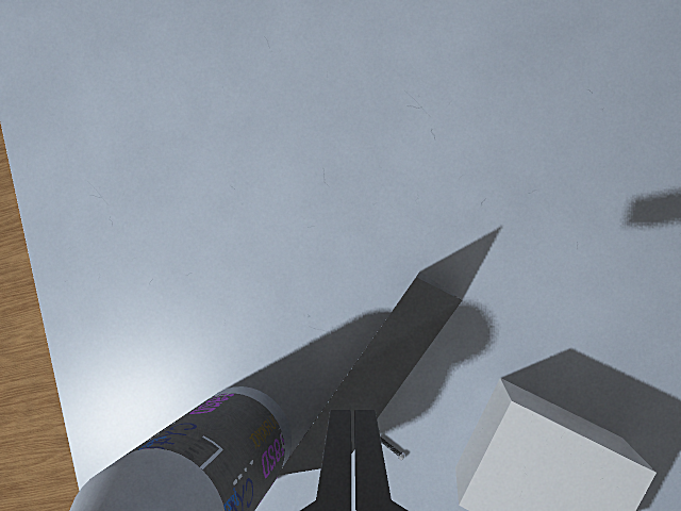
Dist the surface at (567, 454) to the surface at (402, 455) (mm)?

94

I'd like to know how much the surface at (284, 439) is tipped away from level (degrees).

90

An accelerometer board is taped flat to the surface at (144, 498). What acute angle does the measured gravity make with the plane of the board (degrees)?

30

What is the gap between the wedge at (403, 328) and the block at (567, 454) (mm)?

43

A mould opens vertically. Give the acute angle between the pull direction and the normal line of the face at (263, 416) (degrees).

90

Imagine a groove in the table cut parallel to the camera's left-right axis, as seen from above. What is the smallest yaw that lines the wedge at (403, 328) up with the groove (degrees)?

56

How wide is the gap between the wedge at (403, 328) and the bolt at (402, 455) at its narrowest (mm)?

7

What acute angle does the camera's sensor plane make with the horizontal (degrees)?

11

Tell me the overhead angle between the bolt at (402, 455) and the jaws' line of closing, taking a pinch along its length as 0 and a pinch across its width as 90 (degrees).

37

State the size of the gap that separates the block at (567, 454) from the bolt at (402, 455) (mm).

30

